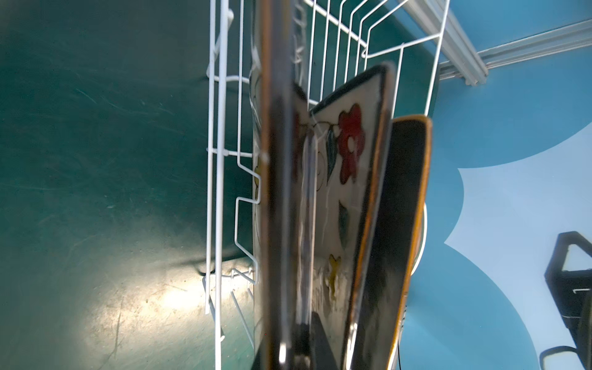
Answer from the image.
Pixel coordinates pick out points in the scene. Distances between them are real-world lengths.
### I'd like to know the distance between the spot at pixel (63, 208) and the spot at pixel (177, 91). A rough figure will do. Spell it out.
one hundred forty-two millimetres

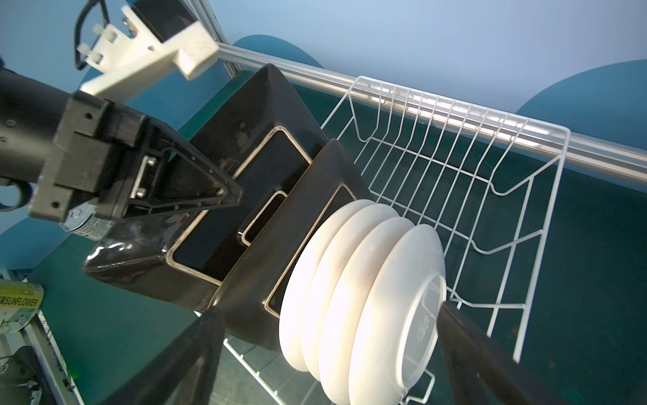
### I'd like to know the distance between the spot at pixel (164, 30) and the spot at pixel (162, 251). A rough figure will do. Spell it out.
one hundred forty-seven millimetres

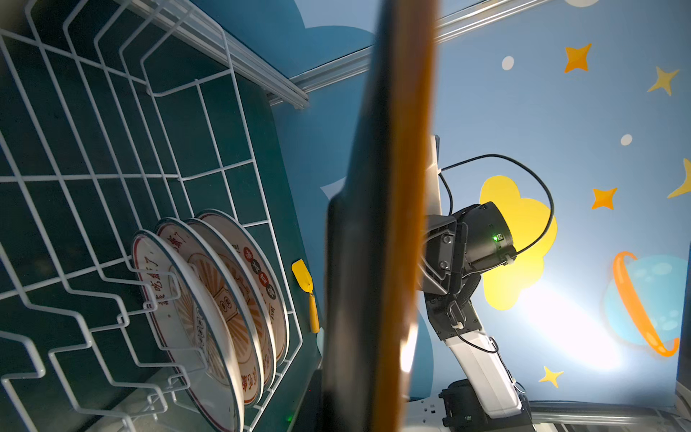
### I'd like to know the distance between the spot at pixel (181, 268) and the spot at pixel (621, 32). A rough figure will do. Spell it out.
eight hundred eighty-one millimetres

